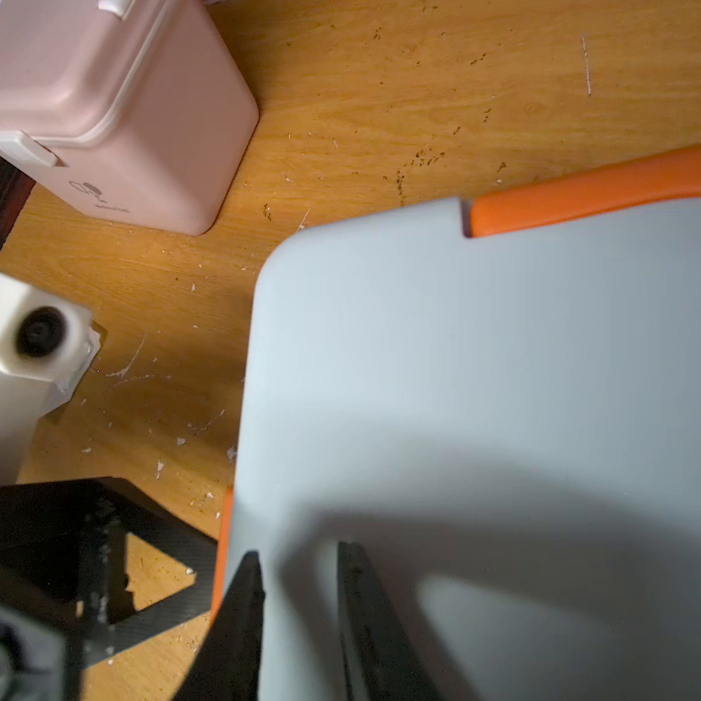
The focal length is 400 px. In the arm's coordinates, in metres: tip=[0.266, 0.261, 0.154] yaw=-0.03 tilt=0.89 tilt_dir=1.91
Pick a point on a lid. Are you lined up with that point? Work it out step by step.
Lid: at (44, 76)
Spot straight below the gripper: (302, 567)
Gap right in the image ≈ -0.180 m
Gap up in the image ≈ 0.249 m
Image right, in the arm's axes = (cos(yaw), sin(yaw)) = (cos(-0.03), sin(-0.03)) = (1.000, -0.030)
Image up, in the arm's axes = (-sin(yaw), cos(yaw)) = (0.030, 1.000)
Move = gap right · image right + gap up · image up = -0.180 · (1.000, -0.030) + 0.249 · (0.030, 1.000) = (-0.173, 0.254) m
New position = tip + move = (0.266, 0.261) + (-0.173, 0.254) = (0.093, 0.515) m
Length of the move = √((-0.173)² + 0.254²) = 0.307 m
Lined up (within 0.02 m)? 0.307 ≥ 0.02, so no
